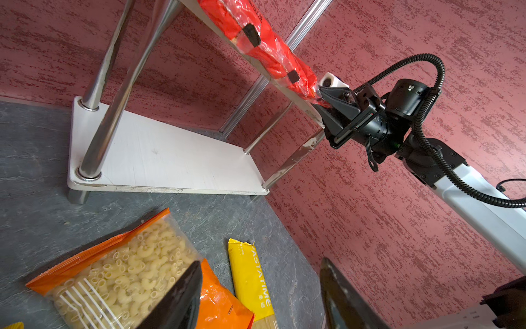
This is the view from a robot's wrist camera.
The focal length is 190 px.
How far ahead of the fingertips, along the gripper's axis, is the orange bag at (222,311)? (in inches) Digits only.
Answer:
4.5
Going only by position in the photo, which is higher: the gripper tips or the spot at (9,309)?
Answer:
the gripper tips
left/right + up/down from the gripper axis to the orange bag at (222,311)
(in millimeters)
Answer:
left by 64 / down by 262
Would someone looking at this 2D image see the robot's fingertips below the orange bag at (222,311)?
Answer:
no
